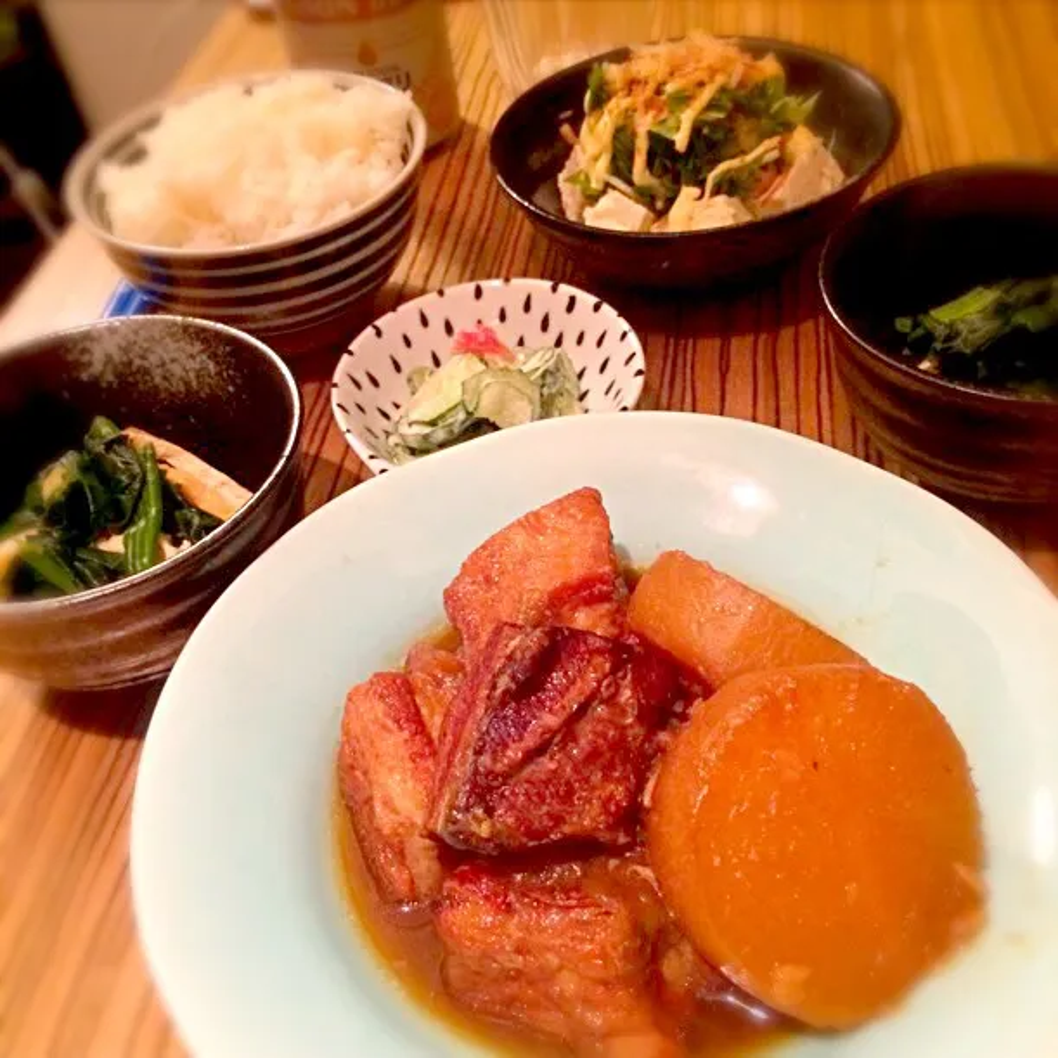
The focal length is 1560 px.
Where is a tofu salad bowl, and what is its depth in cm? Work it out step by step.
Location: (693, 156)
Opposite edges: (499, 177), (897, 132)
Span in pixels = √((897 - 499)² + (177 - 132)²) = 401 px
True span ≈ 14.1 cm
Distance = focal length · true span / span in pixels = 1560 · 14.1 / 401 = 54.9 cm
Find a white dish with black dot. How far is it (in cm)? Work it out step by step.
Location: (515, 324)
Opposite edges: (331, 383), (629, 324)
Span in pixels = √((629 - 331)² + (383 - 324)²) = 304 px
True span ≈ 10.1 cm
Distance = focal length · true span / span in pixels = 1560 · 10.1 / 304 = 51.8 cm
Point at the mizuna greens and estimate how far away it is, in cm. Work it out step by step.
Location: (691, 142)
Opposite edges: (574, 149), (812, 135)
Span in pixels = √((812 - 574)² + (149 - 135)²) = 238 px
True span ≈ 8.4 cm
Distance = focal length · true span / span in pixels = 1560 · 8.4 / 238 = 55.1 cm
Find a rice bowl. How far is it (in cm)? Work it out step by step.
Location: (255, 161)
Opposite edges: (106, 203), (407, 116)
Span in pixels = √((407 - 106)² + (203 - 116)²) = 313 px
True span ≈ 10.8 cm
Distance = focal length · true span / span in pixels = 1560 · 10.8 / 313 = 53.8 cm
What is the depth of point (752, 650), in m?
0.40
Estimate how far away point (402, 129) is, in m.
0.55
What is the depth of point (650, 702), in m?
0.39
